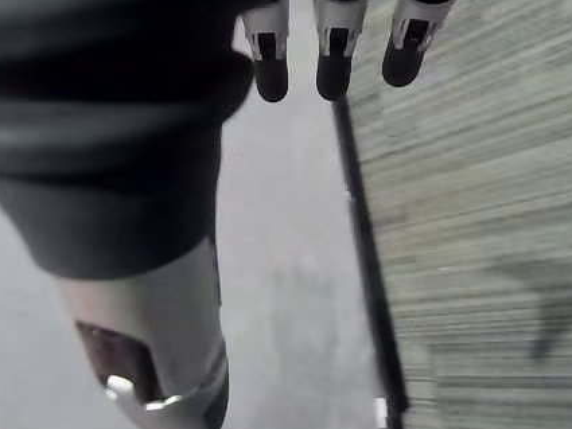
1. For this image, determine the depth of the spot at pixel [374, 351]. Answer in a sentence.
The distance between the lens and the spot at pixel [374, 351] is 73.9 centimeters.
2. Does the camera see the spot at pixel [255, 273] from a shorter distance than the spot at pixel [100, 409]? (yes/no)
no
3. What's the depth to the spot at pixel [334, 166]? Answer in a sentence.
The spot at pixel [334, 166] lies at roughly 80.5 centimeters from the camera.
